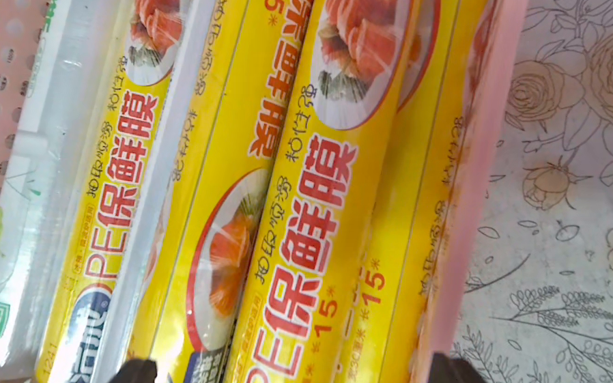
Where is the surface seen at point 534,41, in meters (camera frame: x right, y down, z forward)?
(0.105, -0.066, 0.210)

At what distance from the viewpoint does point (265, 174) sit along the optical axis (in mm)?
186

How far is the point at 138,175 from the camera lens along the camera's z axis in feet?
0.791

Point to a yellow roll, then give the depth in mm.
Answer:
(350,81), 163 mm

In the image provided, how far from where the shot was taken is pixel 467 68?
0.179m

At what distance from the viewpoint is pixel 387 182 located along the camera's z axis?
0.183 m

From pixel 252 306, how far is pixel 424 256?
0.222 feet

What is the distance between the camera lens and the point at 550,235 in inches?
8.20

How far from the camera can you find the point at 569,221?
8.12 inches

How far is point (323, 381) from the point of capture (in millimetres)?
179

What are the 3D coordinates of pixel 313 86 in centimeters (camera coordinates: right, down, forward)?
(0.2, -3.7, 16.8)

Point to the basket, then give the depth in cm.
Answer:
(500,46), 13.8 cm

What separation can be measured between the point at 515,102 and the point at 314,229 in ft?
0.380

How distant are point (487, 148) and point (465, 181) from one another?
1.1cm

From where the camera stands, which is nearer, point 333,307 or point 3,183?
point 333,307

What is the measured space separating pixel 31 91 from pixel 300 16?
165 millimetres

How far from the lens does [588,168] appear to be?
0.668ft

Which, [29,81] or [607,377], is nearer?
[607,377]
